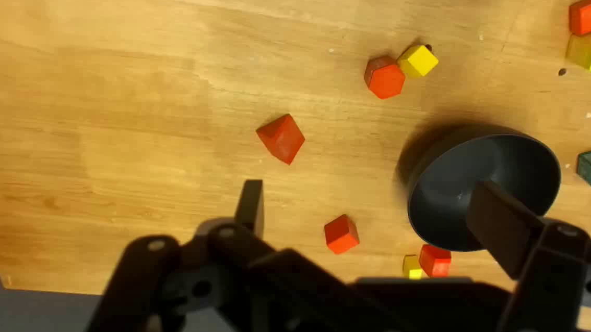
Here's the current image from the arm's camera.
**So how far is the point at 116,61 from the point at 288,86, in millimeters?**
183 mm.

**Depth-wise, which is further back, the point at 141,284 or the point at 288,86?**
The point at 288,86.

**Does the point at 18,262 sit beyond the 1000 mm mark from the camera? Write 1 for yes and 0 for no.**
0

